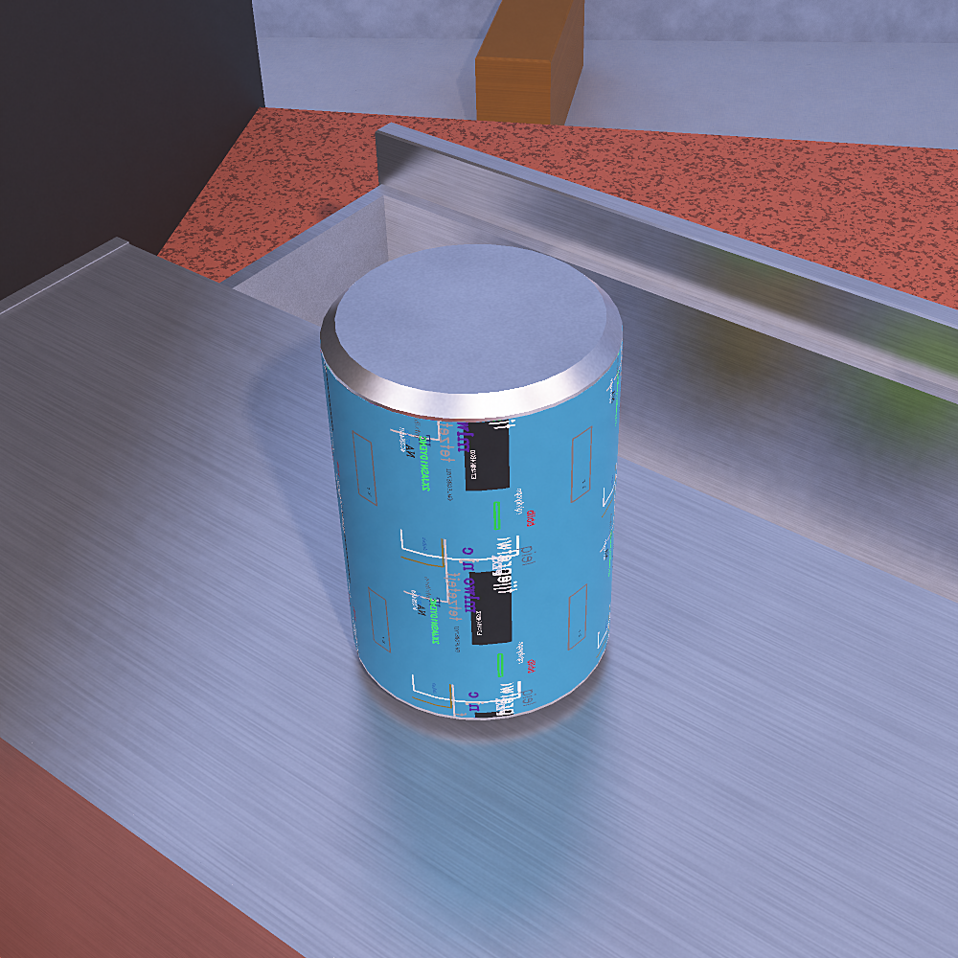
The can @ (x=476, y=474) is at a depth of 33.6 cm.
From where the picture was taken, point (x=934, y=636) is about 41.6 cm away.
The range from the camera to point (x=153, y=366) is 53.1 cm.
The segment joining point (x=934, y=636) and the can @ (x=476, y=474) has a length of 16.1 cm.
